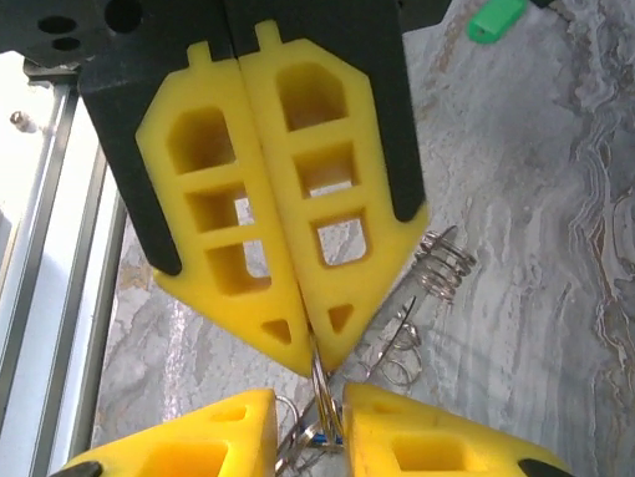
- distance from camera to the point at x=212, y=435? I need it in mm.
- It's about 73 mm away.
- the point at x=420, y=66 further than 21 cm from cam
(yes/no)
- Yes.
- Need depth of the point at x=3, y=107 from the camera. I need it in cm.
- Estimated at 31.3 cm.
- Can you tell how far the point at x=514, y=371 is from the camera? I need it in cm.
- Its depth is about 23.7 cm.
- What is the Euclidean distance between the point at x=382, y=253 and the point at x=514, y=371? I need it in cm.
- Roughly 18.1 cm.
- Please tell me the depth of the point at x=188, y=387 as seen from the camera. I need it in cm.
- 24.3 cm.
